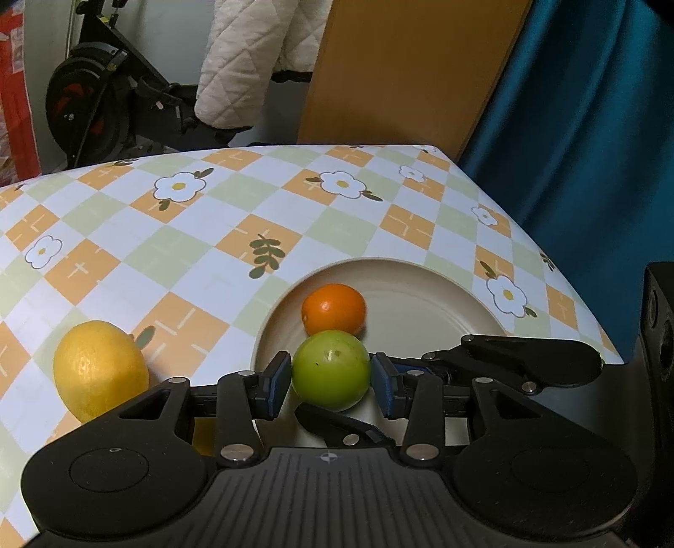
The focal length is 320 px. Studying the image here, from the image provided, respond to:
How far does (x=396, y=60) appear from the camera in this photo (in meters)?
0.42

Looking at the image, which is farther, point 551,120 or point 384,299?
point 551,120

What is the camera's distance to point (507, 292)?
29.7cm

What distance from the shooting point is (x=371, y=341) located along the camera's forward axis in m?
0.22

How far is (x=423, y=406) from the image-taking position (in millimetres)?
82

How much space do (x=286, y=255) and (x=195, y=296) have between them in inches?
3.23

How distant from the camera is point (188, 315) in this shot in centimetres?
20.2

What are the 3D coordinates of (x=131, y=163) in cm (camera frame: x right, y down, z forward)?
(-23.1, -14.2, 29.5)

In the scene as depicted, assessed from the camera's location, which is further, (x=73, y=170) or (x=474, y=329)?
(x=73, y=170)

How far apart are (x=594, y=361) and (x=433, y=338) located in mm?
127

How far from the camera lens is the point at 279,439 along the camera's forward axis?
0.15m

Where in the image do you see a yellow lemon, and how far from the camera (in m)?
[100,369], 0.115 m

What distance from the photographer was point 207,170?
0.31 meters

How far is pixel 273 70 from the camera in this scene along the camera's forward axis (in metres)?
0.58

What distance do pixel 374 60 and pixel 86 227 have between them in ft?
1.58

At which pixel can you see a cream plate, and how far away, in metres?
(421, 291), 0.244 metres

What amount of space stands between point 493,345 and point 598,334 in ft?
0.98

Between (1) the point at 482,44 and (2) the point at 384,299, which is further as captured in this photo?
(1) the point at 482,44

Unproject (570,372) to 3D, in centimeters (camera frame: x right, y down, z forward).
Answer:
(11.5, 4.1, 11.4)

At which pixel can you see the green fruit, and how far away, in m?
[331,370], 0.146 m
